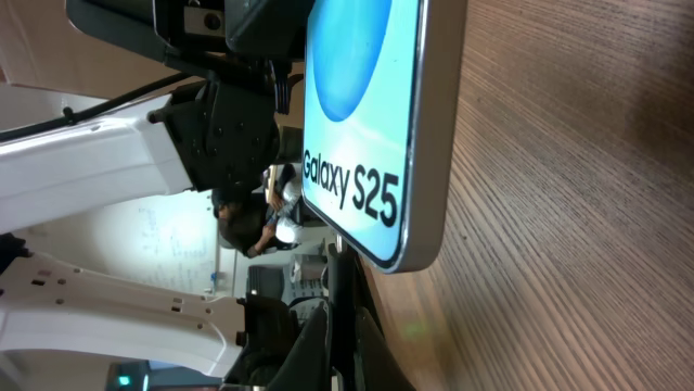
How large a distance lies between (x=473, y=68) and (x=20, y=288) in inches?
14.99

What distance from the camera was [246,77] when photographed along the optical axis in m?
0.22

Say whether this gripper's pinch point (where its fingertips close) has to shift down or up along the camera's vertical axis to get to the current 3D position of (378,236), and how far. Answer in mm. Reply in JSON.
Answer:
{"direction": "up", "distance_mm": 27}

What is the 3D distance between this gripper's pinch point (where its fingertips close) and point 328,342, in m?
0.02

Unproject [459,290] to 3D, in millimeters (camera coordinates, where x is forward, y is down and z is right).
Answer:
(276, 75, 91)

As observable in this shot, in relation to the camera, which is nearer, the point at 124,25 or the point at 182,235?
the point at 124,25

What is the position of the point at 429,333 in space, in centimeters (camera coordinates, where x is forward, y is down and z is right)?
(31.1, 12.4, 7.6)

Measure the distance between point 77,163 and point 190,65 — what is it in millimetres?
93

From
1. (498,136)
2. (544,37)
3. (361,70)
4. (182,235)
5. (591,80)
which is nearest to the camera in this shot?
(361,70)

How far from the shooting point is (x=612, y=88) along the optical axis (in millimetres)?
171

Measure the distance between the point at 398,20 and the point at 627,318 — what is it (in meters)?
0.18

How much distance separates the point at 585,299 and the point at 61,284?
371 millimetres

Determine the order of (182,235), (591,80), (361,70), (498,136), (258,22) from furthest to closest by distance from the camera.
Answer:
1. (182,235)
2. (498,136)
3. (591,80)
4. (258,22)
5. (361,70)

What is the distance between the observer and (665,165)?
14.9 centimetres

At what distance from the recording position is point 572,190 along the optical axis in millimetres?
189

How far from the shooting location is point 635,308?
15.7 cm

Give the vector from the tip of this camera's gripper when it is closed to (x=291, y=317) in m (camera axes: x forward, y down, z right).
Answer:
(0.299, 0.103, -0.059)

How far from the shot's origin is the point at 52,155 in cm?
20.8

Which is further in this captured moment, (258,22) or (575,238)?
(575,238)

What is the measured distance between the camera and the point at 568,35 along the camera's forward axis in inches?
7.66

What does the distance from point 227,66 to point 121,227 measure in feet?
12.08

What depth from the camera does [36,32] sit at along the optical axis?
60.1 cm

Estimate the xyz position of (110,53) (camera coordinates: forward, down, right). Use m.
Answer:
(0.630, -0.254, -0.423)

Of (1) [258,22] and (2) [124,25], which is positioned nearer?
(1) [258,22]

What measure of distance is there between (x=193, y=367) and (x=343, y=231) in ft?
1.04

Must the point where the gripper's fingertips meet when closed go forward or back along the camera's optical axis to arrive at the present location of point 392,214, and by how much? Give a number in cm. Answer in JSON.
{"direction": "back", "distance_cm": 3.7}

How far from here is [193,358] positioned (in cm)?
31.7
